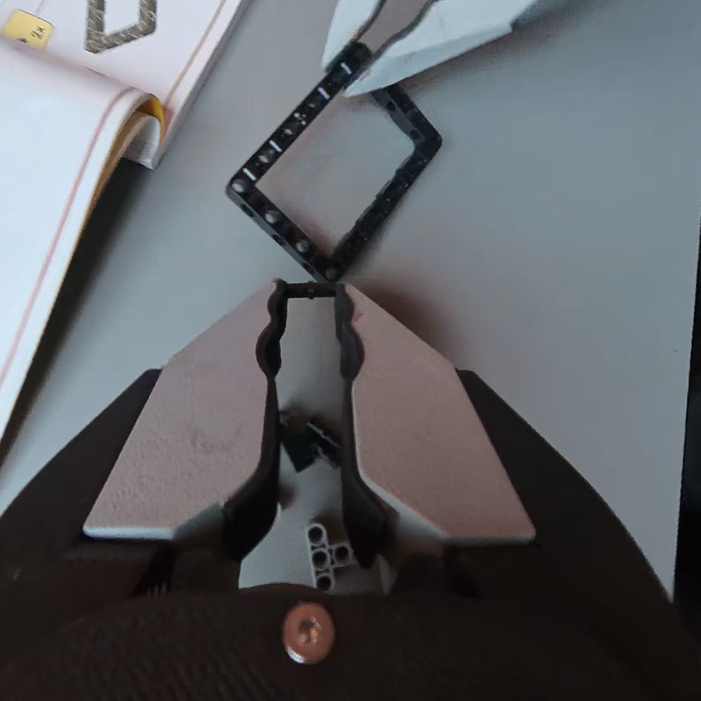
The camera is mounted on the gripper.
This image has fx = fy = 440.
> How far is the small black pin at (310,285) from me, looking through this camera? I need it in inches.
5.6 inches.
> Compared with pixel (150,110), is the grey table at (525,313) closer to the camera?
No.
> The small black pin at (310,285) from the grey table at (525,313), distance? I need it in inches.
4.1 inches.
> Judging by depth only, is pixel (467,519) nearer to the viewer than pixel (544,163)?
Yes.
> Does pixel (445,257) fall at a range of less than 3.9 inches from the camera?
No.
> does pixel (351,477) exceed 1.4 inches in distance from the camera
Yes.
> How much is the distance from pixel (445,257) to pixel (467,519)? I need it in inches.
5.7 inches.
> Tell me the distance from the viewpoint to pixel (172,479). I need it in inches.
2.8 inches.
